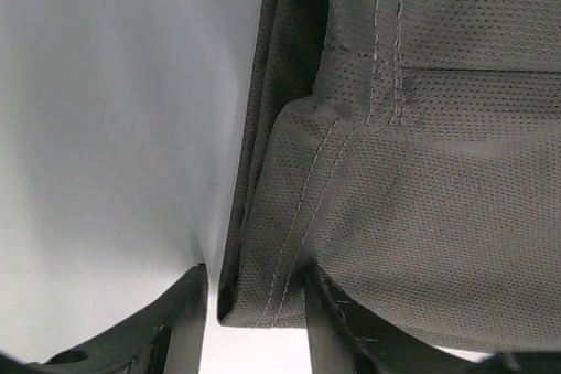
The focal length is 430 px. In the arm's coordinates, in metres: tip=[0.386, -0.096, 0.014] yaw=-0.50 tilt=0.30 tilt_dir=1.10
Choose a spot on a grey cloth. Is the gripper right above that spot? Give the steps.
Grey cloth: pixel (425, 151)
Where the gripper would land: (254, 275)
Error right in the picture ≈ 0.051 m
Error up in the picture ≈ 0.046 m
Picture right, in the arm's axes = (cos(yaw), sin(yaw)) = (cos(-0.50), sin(-0.50)) = (0.878, -0.479)
Picture up, in the arm's axes = (-sin(yaw), cos(yaw)) = (0.479, 0.878)
Move = error right × picture right + error up × picture up = 0.051 × (0.878, -0.479) + 0.046 × (0.479, 0.878) = (0.067, 0.016) m
New position = tip + move = (0.386, -0.096) + (0.067, 0.016) = (0.453, -0.080) m
Distance to move = √(0.067² + 0.016²) = 0.069 m
Lined up (within 0.02 m)? 0.069 ≥ 0.02, so no
